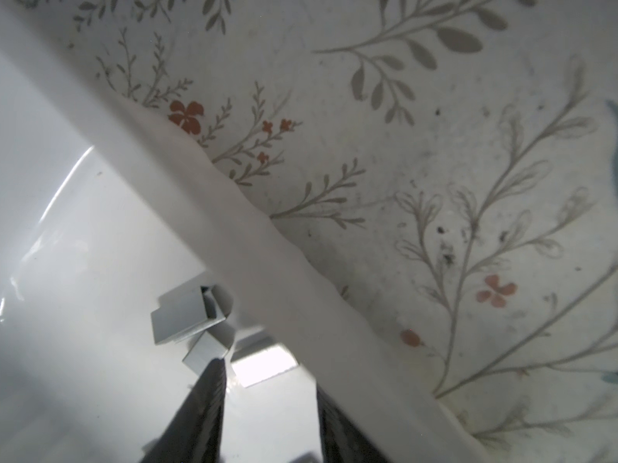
The distance from the camera to the surface at x=506, y=372 comes out to 0.11 metres.
Along the camera's viewing axis, the surface at x=409, y=149 is 0.09 metres out.
The distance from the surface at x=432, y=38 to the surface at x=506, y=372 is 0.11 metres.
Looking through the camera, the surface at x=106, y=52 is about 0.09 metres away.
The surface at x=432, y=38 is at a depth of 0.09 metres.
Between the surface at x=81, y=345 and the surface at x=184, y=27, the one more in the foreground is the surface at x=184, y=27.
The distance separating the surface at x=106, y=52 and the surface at x=184, y=27 is roughly 0.03 metres.
The 3D distance between the surface at x=409, y=149 and the surface at x=81, y=345 comes to 0.16 metres.
